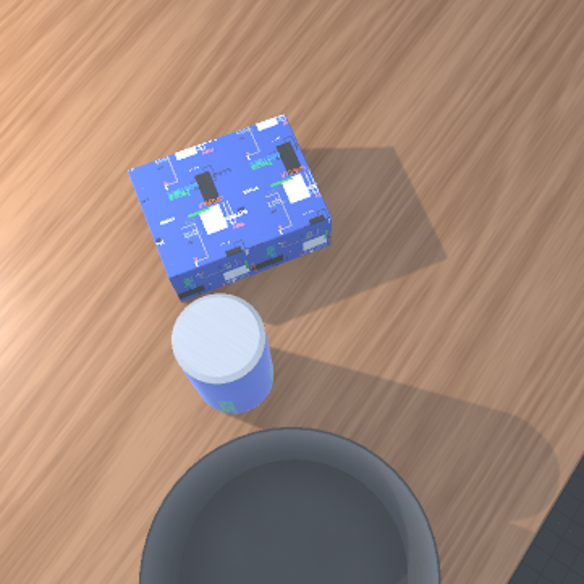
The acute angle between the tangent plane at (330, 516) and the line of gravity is 90 deg.
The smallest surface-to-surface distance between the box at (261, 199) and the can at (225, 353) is 4.7 centimetres.
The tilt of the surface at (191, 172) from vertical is 90 deg.
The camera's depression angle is 71 deg.
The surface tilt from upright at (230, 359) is 90 deg.
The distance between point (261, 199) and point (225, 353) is 16.1 centimetres.
